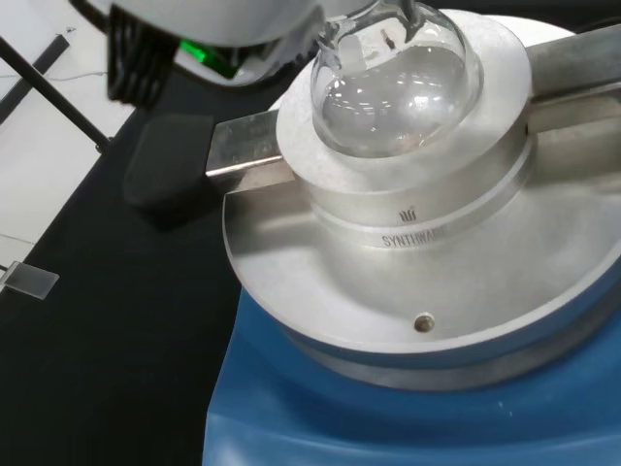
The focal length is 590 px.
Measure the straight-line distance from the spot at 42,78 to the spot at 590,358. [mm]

approximately 927 mm

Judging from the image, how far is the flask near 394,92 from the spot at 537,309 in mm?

approximately 70 mm

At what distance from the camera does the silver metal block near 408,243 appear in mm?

approximately 178 mm

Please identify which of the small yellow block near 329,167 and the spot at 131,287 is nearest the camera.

I can't tell, because I don't see any small yellow block.

